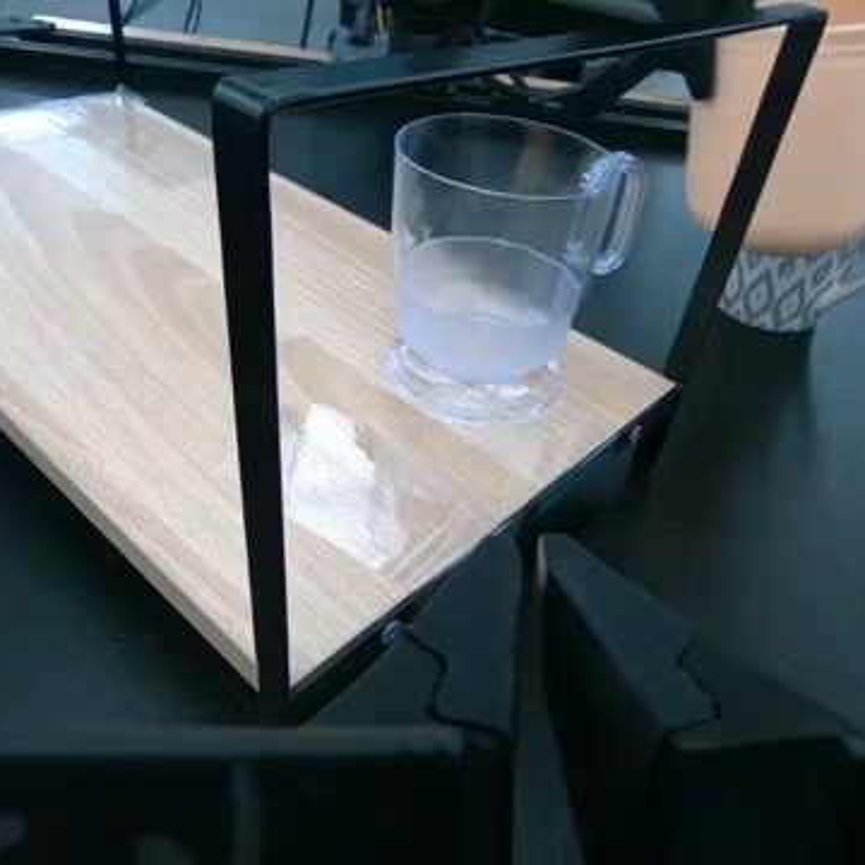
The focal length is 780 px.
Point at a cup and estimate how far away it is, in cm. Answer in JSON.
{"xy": [517, 200], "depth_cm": 23.2}
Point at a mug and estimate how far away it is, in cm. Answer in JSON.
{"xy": [784, 289], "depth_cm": 42.9}
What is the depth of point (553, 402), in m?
0.300
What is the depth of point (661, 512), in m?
0.325
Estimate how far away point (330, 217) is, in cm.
39.0
